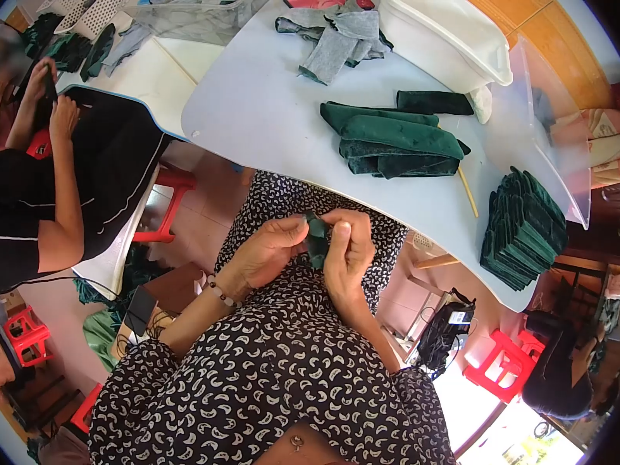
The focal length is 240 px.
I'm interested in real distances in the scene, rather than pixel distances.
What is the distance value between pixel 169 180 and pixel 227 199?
260mm

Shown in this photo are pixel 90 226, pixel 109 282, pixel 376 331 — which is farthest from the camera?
pixel 109 282

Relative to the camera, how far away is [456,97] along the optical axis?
0.314m

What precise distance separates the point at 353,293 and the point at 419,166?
7.97 inches

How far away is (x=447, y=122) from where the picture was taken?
1.087 feet

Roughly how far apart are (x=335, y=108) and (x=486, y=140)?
12.28 inches

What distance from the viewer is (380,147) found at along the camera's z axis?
28.5 cm

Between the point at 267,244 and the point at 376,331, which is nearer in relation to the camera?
the point at 267,244

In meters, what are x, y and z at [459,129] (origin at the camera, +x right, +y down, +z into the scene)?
(0.267, -0.178, 0.332)

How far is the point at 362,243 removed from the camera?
0.286 m

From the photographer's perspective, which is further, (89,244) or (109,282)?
(109,282)

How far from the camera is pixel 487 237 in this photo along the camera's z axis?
0.327 meters

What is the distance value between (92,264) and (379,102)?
910 mm

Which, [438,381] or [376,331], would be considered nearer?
[376,331]

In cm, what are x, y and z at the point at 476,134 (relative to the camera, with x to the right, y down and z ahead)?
(31.2, -17.7, 33.5)

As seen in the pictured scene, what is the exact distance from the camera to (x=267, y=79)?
289mm

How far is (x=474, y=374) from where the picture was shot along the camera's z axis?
3.451ft

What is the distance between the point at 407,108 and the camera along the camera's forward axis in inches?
12.01

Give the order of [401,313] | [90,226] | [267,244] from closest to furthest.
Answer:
[267,244], [90,226], [401,313]

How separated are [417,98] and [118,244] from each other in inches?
32.23

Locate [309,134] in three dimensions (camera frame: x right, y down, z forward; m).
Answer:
(0.001, -0.133, 0.305)

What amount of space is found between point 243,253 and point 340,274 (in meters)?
0.123

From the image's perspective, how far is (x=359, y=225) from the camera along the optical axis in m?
0.285
